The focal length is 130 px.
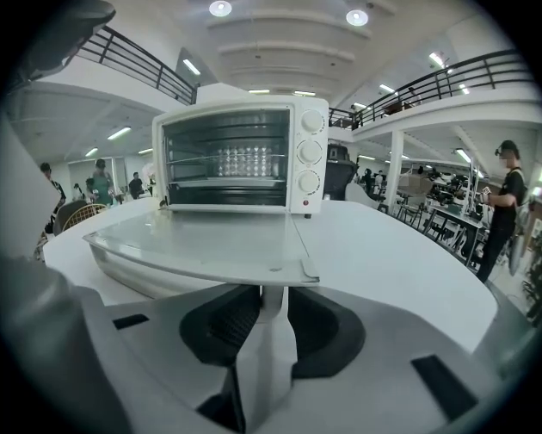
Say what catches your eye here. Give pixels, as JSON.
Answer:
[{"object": "white table", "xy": [401, 257]}, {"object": "white toaster oven", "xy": [242, 157]}]

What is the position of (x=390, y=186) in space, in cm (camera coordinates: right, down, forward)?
(298.4, -76.8, 251.5)

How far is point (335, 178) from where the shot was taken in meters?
1.225

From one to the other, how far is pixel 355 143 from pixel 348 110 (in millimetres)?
2006

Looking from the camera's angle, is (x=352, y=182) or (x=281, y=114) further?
(x=352, y=182)

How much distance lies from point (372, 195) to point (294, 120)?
12.327ft

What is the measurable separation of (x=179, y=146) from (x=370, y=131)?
5.101 meters

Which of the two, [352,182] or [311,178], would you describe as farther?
[352,182]

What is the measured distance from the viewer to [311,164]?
0.811 ft

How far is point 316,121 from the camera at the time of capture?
0.214 meters

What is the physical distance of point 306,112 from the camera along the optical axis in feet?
0.685

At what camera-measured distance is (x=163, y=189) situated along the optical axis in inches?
10.95

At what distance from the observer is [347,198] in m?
1.139

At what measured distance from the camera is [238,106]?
0.686ft

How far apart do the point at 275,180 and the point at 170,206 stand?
0.878 feet

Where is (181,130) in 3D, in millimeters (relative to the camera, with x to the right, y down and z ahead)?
(-216, -210, 244)

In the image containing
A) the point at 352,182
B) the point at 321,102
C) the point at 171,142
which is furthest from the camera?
the point at 352,182

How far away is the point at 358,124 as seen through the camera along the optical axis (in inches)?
146.08
